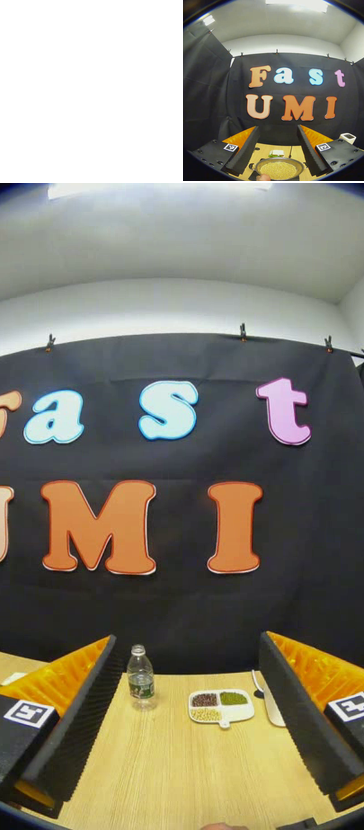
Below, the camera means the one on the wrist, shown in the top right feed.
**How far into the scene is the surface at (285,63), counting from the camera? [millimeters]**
953 millimeters

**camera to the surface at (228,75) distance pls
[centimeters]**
100.5 centimeters

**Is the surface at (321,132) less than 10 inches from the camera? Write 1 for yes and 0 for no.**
0

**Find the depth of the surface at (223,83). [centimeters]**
88.7 centimeters

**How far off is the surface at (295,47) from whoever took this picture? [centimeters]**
142.5 centimeters

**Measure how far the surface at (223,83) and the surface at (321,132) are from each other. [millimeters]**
1389 millimeters

